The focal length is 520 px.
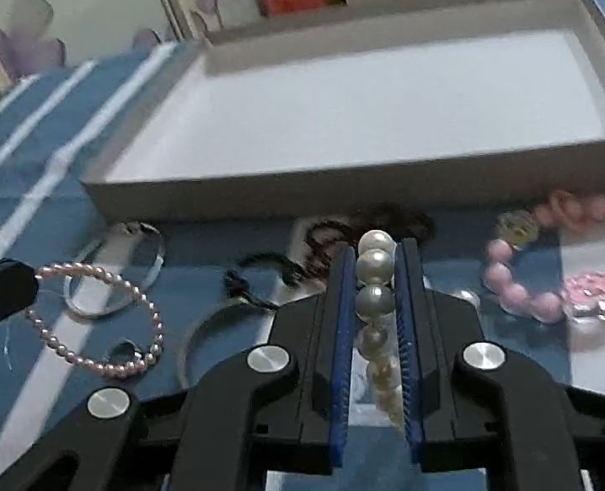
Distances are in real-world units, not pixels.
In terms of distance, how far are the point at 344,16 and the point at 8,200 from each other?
1.092 ft

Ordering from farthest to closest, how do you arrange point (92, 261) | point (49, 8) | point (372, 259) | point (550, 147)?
1. point (49, 8)
2. point (92, 261)
3. point (550, 147)
4. point (372, 259)

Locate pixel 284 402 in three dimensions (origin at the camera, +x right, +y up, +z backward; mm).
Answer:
(-3, -25, -81)

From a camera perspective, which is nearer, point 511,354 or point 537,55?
point 511,354

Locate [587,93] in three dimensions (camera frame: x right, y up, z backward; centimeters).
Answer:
(17.2, 8.7, -27.1)

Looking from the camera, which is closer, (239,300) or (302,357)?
(302,357)

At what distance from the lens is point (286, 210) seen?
0.275m

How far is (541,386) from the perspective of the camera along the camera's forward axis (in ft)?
0.234

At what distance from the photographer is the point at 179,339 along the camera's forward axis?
24.8 centimetres

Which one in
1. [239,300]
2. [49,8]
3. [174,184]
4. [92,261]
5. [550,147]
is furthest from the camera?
[49,8]

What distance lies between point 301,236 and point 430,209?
0.067 m

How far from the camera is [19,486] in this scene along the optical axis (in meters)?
0.059

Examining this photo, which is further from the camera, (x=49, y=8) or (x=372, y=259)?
(x=49, y=8)

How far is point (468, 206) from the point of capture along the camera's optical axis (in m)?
0.246

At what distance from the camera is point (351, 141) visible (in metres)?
0.314

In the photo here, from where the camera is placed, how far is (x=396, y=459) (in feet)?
0.583

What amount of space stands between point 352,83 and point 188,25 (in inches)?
59.90

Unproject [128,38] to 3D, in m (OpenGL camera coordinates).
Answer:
(-0.552, 0.603, -1.445)

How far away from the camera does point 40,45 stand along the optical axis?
1120 millimetres

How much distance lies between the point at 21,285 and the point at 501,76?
0.996 feet

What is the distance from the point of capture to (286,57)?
415 millimetres

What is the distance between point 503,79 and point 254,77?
0.207 meters
